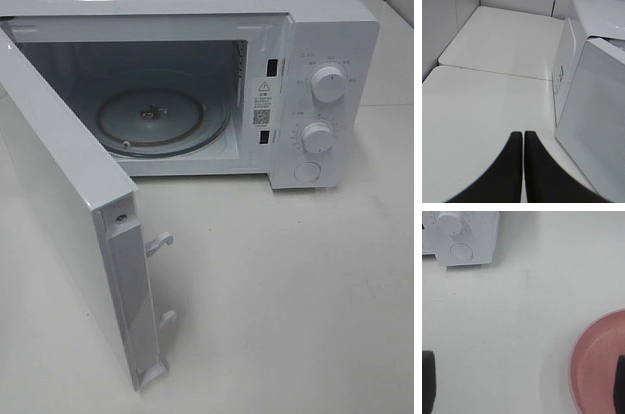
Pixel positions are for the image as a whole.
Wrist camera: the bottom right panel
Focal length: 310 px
the pink plate near (602, 373) offset from gripper (L/R) ... 9.4 centimetres to the right.
jaw tips to the pink plate near (602, 373) forward along the gripper's pointing direction ... 21.5 centimetres.
